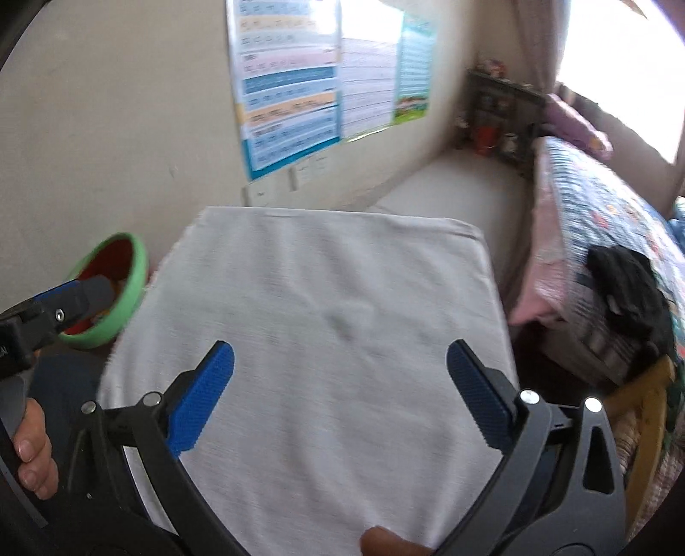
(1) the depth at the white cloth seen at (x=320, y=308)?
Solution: around 0.334 m
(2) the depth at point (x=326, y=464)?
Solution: around 0.204 m
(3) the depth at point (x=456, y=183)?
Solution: around 1.486 m
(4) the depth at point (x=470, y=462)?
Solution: around 0.193 m
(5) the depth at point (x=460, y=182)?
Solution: around 1.495 m
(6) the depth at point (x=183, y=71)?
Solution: around 0.356 m
